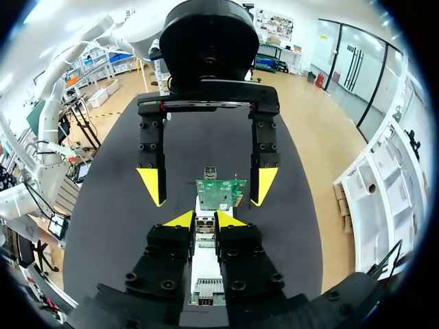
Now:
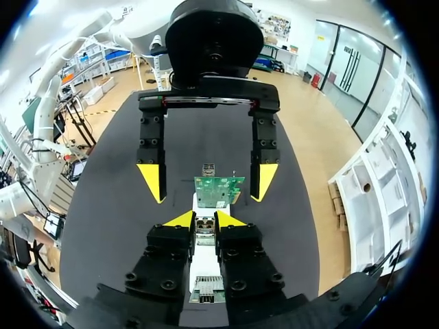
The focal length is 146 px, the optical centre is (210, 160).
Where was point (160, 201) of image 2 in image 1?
[160, 204]
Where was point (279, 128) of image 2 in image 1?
[281, 130]
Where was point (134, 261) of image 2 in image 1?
[134, 261]
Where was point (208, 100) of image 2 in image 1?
[206, 104]
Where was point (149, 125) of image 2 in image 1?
[148, 129]
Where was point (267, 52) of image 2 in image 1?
[271, 52]
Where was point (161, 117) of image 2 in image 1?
[160, 122]
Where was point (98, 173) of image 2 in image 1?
[102, 176]
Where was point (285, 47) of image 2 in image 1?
[288, 47]
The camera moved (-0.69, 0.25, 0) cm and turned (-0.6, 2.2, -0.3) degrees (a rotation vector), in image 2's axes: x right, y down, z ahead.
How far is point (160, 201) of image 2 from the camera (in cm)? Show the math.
Same point in image 1: (160, 204)
Lens distortion: too large to triangulate
Depth by eye: about 11.9 cm
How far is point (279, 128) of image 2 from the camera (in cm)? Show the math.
Same point in image 1: (281, 130)
Lens distortion: too large to triangulate
Depth by eye: about 47.3 cm
